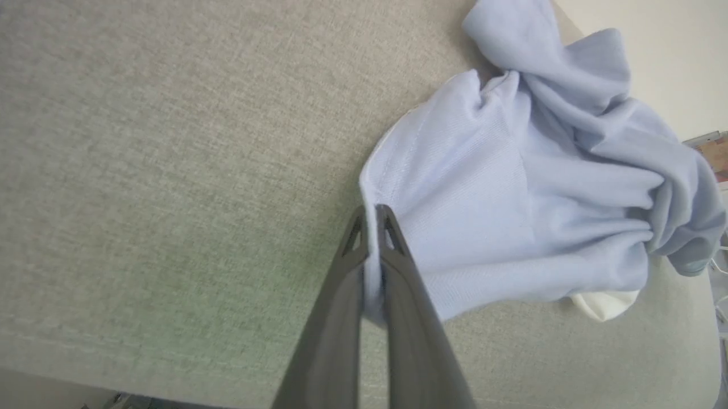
**Question:** Could you estimate how far the spot at pixel [518, 161] is from the camera, in centimetres? Don't use digits.
**Answer:** sixteen centimetres

**Question:** Is the spot at pixel [97, 92] farther from the camera than the spot at pixel [443, 116], or is it the other way around?
**Answer:** the spot at pixel [443, 116]

**Question:** Depth estimate for the spot at pixel [309, 134], please. Give it in centimetres. Don't use digits.
**Answer:** twelve centimetres

